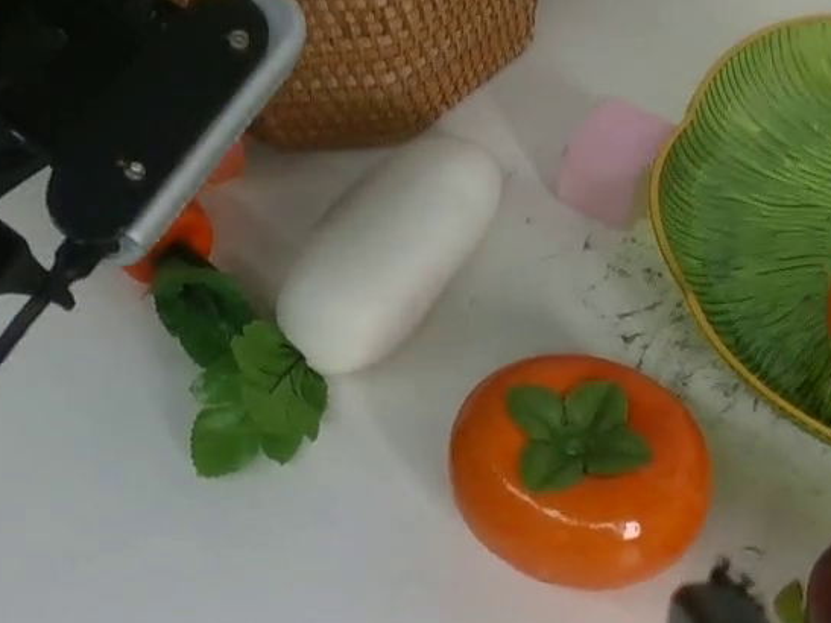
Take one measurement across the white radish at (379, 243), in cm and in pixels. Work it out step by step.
Physical size ≈ 5.5 cm
Endpoints: (330, 208), (443, 290)
Size in the image = sqrt((443 - 330)^2 + (290 - 208)^2) = 140 px
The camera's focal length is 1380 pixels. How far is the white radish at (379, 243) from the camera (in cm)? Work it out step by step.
Depth = focal length * physical size / size in the image = 1380 * 5.5 / 140 = 54.2 cm
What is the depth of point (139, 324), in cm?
57.1
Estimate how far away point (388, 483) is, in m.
0.516
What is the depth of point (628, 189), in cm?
55.6
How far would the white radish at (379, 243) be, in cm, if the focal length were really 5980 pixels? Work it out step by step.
Depth = focal length * physical size / size in the image = 5980 * 5.5 / 140 = 234.9 cm
